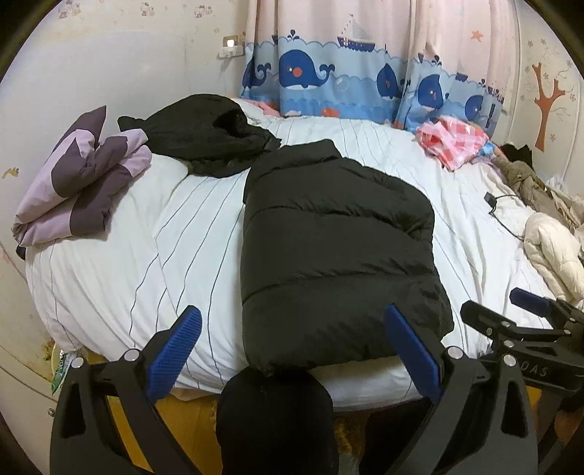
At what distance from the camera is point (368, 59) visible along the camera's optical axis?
818 mm

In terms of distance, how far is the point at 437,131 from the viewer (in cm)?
75.4

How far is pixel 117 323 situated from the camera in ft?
0.904

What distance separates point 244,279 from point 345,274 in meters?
0.101

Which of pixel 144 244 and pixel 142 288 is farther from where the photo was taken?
pixel 144 244

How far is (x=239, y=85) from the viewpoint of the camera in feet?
3.473

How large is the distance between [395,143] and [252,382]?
99.3cm

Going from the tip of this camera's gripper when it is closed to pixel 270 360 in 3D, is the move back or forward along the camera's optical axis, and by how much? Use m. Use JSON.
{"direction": "forward", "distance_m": 0.032}

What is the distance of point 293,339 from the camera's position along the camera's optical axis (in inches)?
6.45

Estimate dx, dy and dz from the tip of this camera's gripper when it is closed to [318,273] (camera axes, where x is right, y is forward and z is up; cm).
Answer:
(2.3, 6.3, 1.1)

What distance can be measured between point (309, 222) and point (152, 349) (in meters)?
0.204

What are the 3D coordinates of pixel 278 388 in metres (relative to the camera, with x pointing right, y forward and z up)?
(-0.015, 0.204, -0.152)

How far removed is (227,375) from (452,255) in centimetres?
49.2

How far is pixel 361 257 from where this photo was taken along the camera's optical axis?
0.201 m

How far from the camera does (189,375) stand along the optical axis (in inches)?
11.35

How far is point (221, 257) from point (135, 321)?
195mm

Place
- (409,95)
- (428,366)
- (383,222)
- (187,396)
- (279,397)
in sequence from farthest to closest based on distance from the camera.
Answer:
1. (409,95)
2. (187,396)
3. (383,222)
4. (279,397)
5. (428,366)

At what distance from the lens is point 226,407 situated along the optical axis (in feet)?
0.631

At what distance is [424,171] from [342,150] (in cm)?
32.1

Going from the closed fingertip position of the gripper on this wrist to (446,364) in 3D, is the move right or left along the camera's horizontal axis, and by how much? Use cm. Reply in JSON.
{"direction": "right", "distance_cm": 5.6}

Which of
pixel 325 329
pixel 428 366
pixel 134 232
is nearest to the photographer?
pixel 428 366

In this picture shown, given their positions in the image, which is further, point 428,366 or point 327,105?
point 327,105

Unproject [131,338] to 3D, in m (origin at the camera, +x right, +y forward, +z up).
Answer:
(-0.265, 0.278, -0.154)

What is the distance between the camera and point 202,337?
0.940ft

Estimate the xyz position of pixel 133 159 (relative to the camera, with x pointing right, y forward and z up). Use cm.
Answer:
(-38.3, 41.5, 20.6)

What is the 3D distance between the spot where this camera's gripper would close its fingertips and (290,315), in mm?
50
